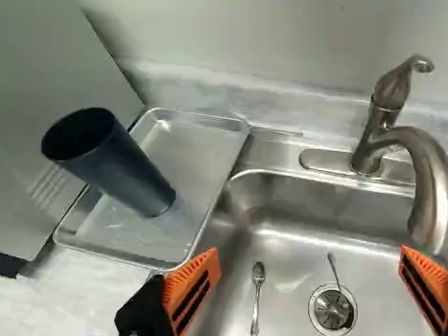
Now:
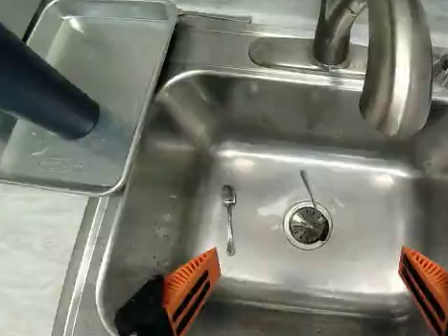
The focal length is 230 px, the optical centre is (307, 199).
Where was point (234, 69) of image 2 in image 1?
[286, 170]
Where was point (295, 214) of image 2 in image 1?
[321, 296]
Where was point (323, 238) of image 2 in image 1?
[348, 326]
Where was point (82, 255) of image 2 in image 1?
hidden
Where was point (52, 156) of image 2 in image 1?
[126, 230]
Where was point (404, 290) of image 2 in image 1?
out of view
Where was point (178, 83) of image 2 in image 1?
[240, 177]
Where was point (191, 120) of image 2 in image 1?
[240, 204]
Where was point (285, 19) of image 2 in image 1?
[328, 136]
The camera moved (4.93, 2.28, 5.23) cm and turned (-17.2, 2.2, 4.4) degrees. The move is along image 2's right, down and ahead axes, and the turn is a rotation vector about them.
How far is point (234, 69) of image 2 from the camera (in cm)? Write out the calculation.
Same point in image 1: (286, 170)
Lens distortion: small
Corrected for the turn = (286, 170) rotated by (17.2, -2.2, -4.4) degrees = (270, 97)
Shift in x = 270 − 234 = 36 px
Pixels from centre = 270 − 307 = -37 px
Depth = (focal length × move right − pixels from centre × move ahead) ÷ shift = (230 × 4.93 − (-37) × 5.23) ÷ 36 = (1133.9 − (-193.51)) ÷ 36 = 1327.41 ÷ 36 = 36.9 cm
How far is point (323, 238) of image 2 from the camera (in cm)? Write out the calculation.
Same point in image 1: (348, 326)
Lens distortion: small
Corrected for the turn = (348, 326) rotated by (17.2, -2.2, -4.4) degrees = (341, 244)
Shift in x = 341 − 323 = 18 px
Pixels from centre = 341 − 307 = 34 px
Depth = (focal length × move right − pixels from centre × move ahead) ÷ shift = (230 × 4.93 − 34 × 5.23) ÷ 18 = (1133.9 − 177.82) ÷ 18 = 956.08 ÷ 18 = 53.1 cm
